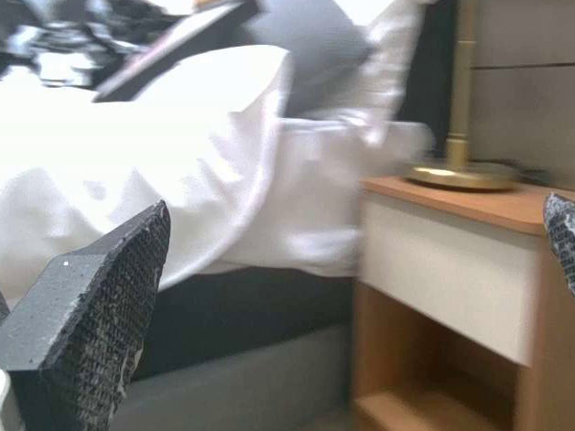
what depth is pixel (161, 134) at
approx. 68.4 centimeters
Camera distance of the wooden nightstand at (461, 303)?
approx. 66.5 centimeters
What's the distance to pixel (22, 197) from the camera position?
approx. 59.6 centimeters
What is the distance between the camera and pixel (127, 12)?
approx. 149.0 centimeters
